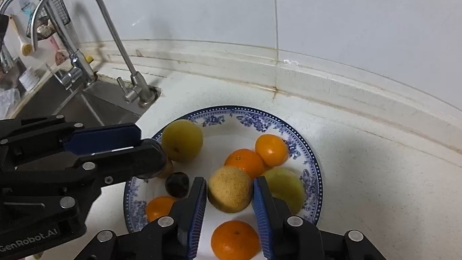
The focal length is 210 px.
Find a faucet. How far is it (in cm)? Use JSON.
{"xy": [139, 89], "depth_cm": 33.7}
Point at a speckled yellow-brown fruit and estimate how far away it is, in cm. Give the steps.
Pixel: (229, 186)
Endpoints: (208, 189), (251, 189)
Size in the image = 251 - 208 = 43 px
Actual size: about 2.4 cm
Distance from the camera = focal length * actual size / size in the image = 210 * 2.4 / 43 = 11.7 cm
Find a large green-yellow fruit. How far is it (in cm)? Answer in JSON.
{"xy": [285, 186], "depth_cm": 16.3}
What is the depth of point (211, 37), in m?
0.309
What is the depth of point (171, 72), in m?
0.389
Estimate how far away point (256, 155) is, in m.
0.206
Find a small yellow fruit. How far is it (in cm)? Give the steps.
Pixel: (182, 139)
Endpoints: (161, 140), (203, 140)
Size in the image = 203 - 161 = 42 px
Actual size: about 4.8 cm
Distance from the camera = focal length * actual size / size in the image = 210 * 4.8 / 42 = 24.0 cm
